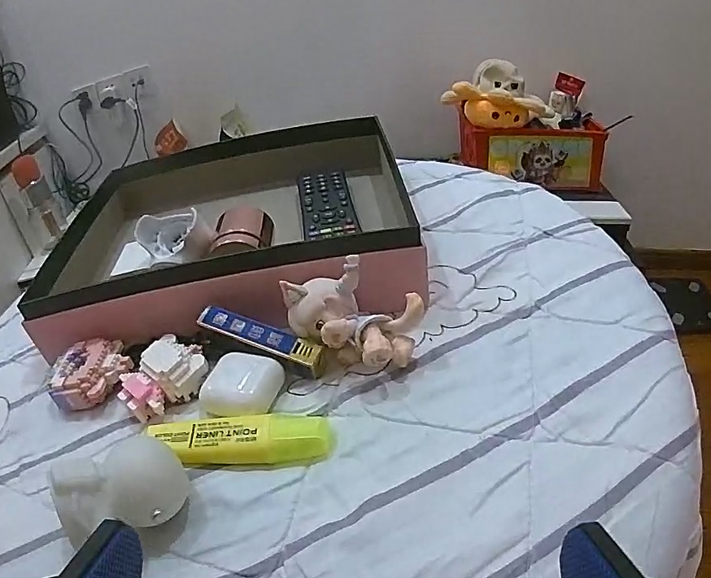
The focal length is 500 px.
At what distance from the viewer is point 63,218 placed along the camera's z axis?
44.73 inches

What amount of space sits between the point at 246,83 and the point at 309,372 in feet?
3.673

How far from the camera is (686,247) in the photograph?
1.454 meters

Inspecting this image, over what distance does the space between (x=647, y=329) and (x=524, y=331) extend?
0.084 meters

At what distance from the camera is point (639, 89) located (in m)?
1.164

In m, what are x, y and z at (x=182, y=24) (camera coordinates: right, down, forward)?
(-0.420, -0.689, 1.093)

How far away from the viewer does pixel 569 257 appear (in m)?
0.347

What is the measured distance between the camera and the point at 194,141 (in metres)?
1.284

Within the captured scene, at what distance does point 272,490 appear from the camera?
0.221 m

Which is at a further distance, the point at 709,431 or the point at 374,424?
the point at 709,431

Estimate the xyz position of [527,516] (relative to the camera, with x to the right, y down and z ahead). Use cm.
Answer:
(7.6, 9.6, 19.3)

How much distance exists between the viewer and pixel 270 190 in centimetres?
48.9

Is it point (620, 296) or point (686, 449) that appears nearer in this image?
point (686, 449)

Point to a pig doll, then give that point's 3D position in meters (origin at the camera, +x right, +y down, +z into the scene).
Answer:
[349, 315], at (-0.003, 0.014, 0.276)

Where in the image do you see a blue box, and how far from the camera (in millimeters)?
[255,333], 284 millimeters

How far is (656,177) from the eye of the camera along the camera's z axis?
1.320 metres

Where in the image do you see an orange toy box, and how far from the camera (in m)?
(532, 152), 1.057 m

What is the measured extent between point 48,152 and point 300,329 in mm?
1345

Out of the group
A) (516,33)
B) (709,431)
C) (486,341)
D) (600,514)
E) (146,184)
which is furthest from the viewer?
(516,33)

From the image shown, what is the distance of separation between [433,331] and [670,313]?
1.333 meters
